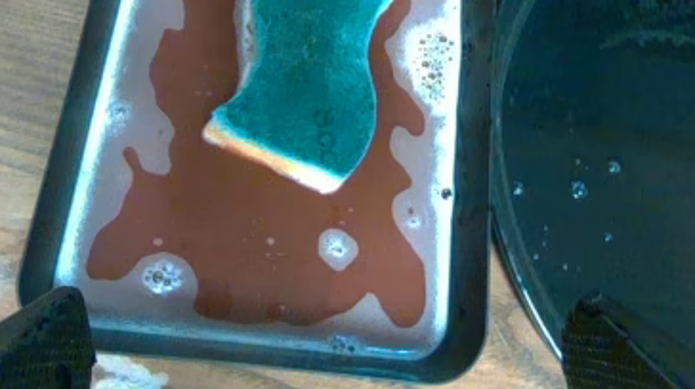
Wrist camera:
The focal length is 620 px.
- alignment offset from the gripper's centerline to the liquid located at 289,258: left 18 millimeters, down 112 millimeters
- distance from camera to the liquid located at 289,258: 278 millimeters
